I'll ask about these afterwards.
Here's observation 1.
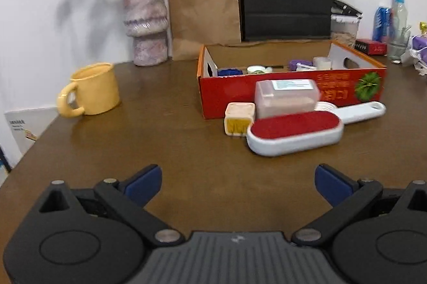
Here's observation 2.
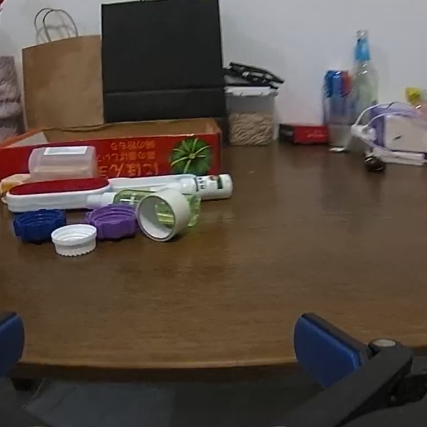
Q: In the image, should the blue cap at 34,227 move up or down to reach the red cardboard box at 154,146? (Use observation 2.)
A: up
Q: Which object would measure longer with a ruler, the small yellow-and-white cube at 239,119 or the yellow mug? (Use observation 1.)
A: the yellow mug
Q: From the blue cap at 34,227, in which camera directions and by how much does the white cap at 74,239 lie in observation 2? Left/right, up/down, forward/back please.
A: 4.6 centimeters right / 1.0 centimeters down / 2.7 centimeters back
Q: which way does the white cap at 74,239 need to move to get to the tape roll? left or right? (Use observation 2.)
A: right
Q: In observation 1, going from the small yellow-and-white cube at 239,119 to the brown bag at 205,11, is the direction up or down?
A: up
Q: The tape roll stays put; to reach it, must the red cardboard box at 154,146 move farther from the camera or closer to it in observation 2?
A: closer
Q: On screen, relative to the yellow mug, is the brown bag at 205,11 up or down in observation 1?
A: up
